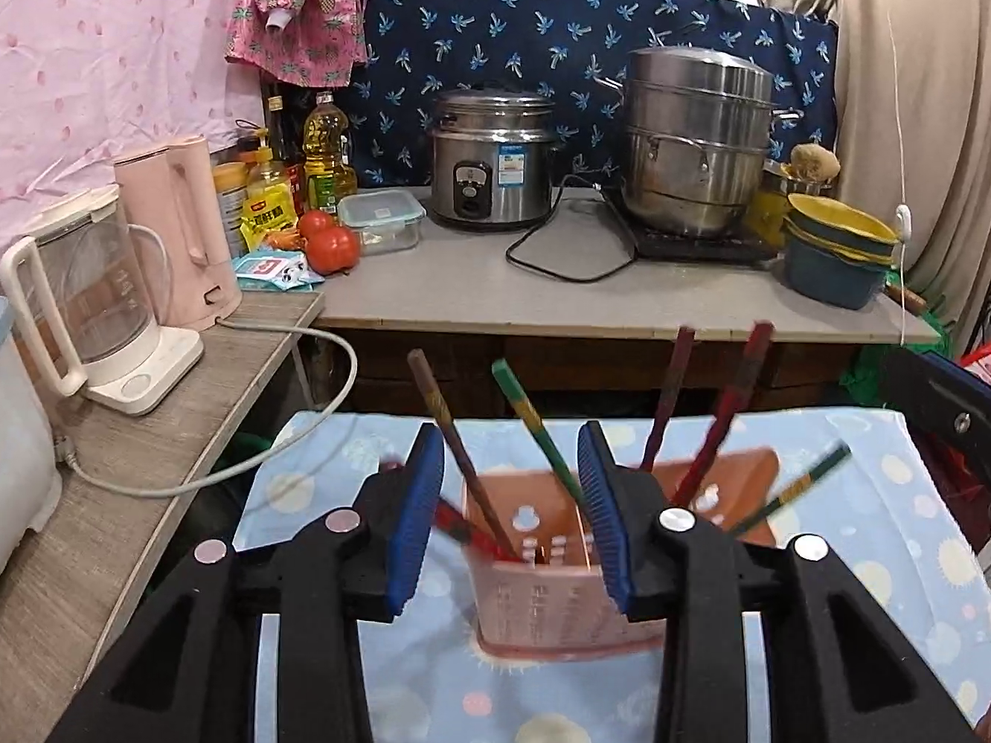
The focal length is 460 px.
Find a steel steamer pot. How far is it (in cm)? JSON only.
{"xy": [700, 108], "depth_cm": 63.4}
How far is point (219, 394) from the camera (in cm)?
40.4
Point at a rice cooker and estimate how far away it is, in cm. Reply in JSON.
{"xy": [493, 138], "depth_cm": 76.6}
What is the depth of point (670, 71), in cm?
63.3
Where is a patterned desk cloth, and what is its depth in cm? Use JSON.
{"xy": [882, 500], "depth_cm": 33.1}
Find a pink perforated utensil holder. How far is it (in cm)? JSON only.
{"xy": [555, 611], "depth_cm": 21.4}
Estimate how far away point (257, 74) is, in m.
0.826
